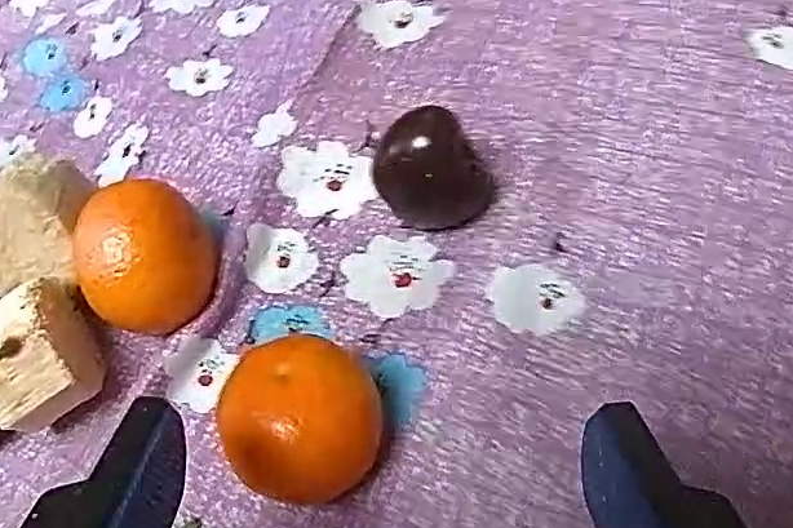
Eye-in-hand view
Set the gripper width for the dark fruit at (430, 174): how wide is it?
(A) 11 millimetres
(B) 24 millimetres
B
